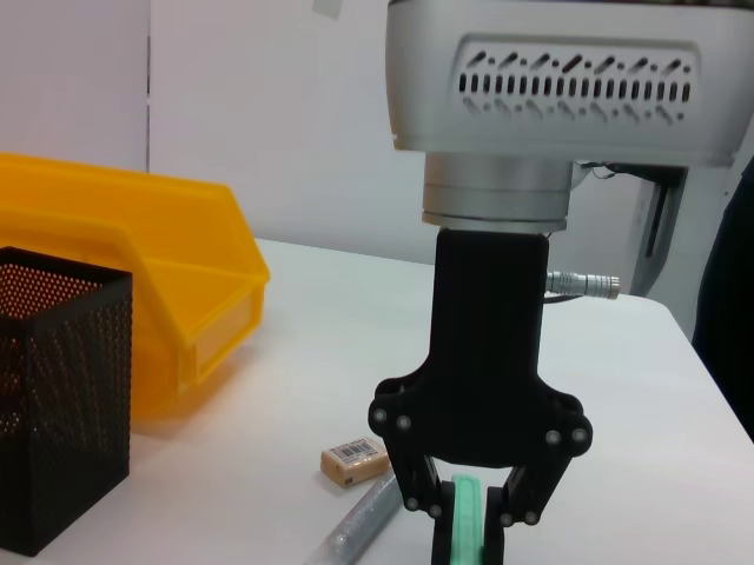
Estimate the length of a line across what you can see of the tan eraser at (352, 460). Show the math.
True span ≈ 2.3 cm
Opposite edges: (347, 442), (360, 482)
Span in the image = √((360 - 347)² + (482 - 442)²) = 42 px
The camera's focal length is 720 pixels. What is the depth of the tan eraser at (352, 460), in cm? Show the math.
Distance from the camera = focal length × true span / span in the image = 720 × 2.3 / 42 = 39.4 cm
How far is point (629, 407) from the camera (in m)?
0.51
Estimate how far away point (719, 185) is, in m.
1.86
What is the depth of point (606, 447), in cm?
44.9
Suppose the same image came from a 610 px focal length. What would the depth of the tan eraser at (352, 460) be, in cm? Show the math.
Distance from the camera = focal length × true span / span in the image = 610 × 2.3 / 42 = 33.4 cm
